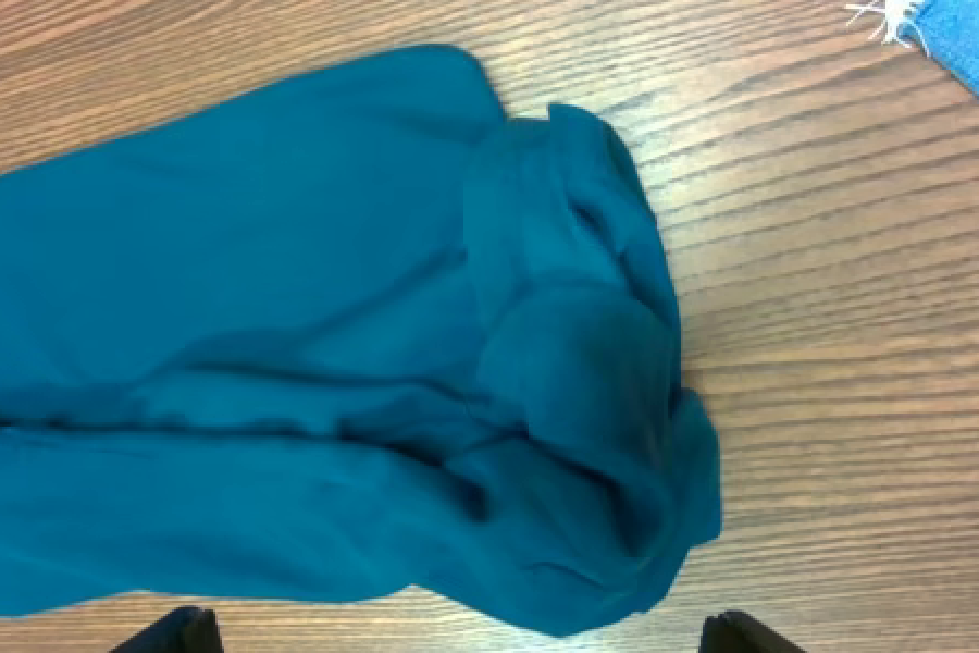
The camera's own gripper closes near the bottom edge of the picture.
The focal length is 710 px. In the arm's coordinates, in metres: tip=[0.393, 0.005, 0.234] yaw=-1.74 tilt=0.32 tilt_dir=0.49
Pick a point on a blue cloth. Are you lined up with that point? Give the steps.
Blue cloth: at (257, 358)
Spot straight below the gripper: (557, 387)
Error right in the picture ≈ -0.153 m
Error up in the picture ≈ 0.002 m
Picture right, in the arm's axes = (cos(yaw), sin(yaw)) = (cos(-1.74), sin(-1.74)) = (-0.168, -0.986)
Picture up, in the arm's axes = (-sin(yaw), cos(yaw)) = (0.986, -0.168)
Move = error right × picture right + error up × picture up = -0.153 × (-0.168, -0.986) + 0.002 × (0.986, -0.168) = (0.028, 0.151) m
New position = tip + move = (0.393, 0.005) + (0.028, 0.151) = (0.421, 0.156) m
Length of the move = √(0.028² + 0.151²) = 0.154 m
Lined up (within 0.02 m)? 0.154 ≥ 0.02, so no
